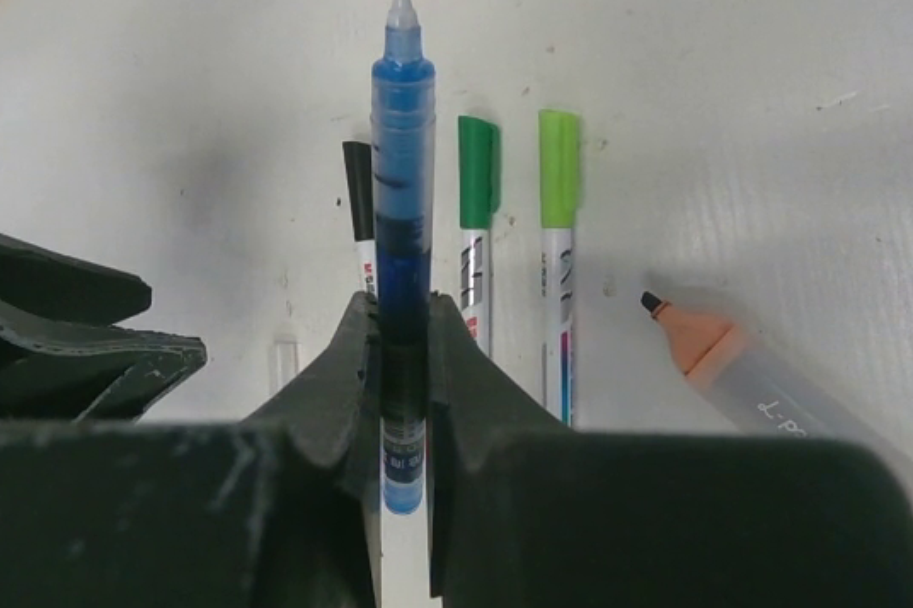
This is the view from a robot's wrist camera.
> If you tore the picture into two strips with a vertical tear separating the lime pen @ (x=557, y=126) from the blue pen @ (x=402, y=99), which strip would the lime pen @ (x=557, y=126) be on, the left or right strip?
Right.
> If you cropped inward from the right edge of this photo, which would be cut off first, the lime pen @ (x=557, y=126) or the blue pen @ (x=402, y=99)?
The lime pen.
